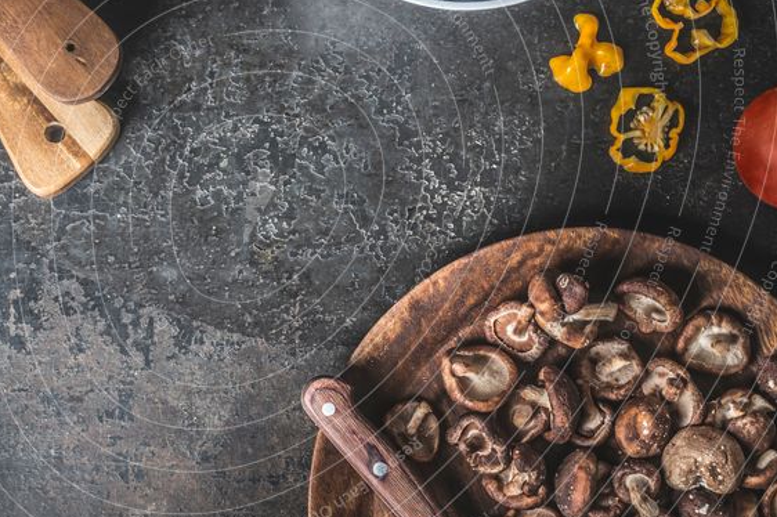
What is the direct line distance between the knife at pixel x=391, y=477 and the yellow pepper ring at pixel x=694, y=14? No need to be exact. The direct distance between the knife at pixel x=391, y=477 and the yellow pepper ring at pixel x=694, y=14 works out to 26 centimetres.
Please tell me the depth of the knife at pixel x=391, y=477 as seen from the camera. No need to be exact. Seen from the camera, the knife at pixel x=391, y=477 lies at a depth of 59 centimetres.
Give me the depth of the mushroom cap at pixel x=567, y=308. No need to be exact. The depth at the mushroom cap at pixel x=567, y=308 is 59 centimetres.
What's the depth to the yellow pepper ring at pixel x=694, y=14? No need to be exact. In camera coordinates, the yellow pepper ring at pixel x=694, y=14 has a depth of 61 centimetres.
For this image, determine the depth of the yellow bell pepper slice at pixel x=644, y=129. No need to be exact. The distance from the camera to the yellow bell pepper slice at pixel x=644, y=129 is 61 centimetres.
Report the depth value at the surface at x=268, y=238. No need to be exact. The surface at x=268, y=238 lies at roughly 62 centimetres from the camera.
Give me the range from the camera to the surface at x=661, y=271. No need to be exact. The distance from the camera to the surface at x=661, y=271 comes out to 60 centimetres.
